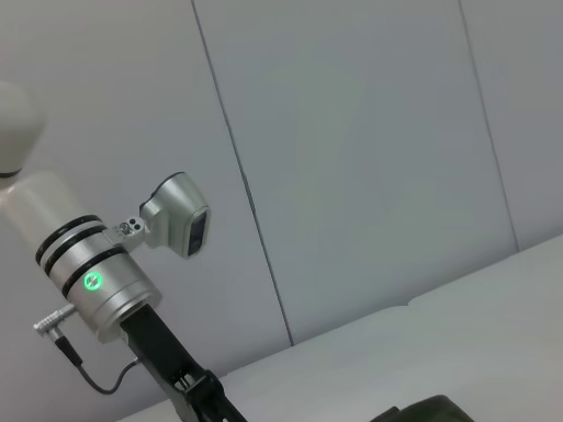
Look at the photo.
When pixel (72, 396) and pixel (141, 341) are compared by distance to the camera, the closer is pixel (141, 341).
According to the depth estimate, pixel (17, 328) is seventy-nine centimetres from the camera.
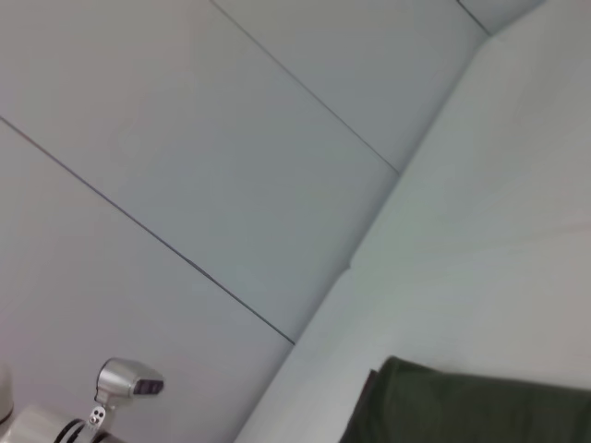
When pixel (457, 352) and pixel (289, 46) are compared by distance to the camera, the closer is pixel (457, 352).
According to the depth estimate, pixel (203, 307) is ninety-four centimetres from the camera.
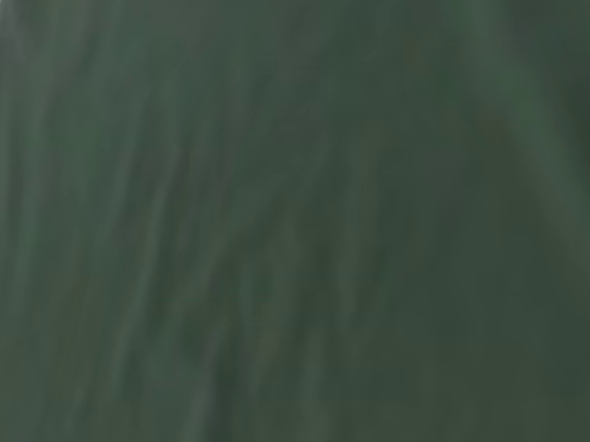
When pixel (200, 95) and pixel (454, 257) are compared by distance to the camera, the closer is pixel (454, 257).
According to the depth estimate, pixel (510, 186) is thirty-seven centimetres from the camera.
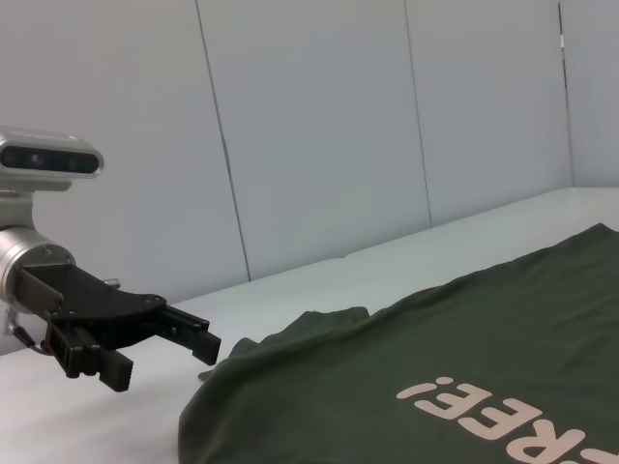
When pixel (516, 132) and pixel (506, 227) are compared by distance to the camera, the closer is pixel (506, 227).
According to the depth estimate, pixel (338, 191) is one hundred six centimetres from the camera.
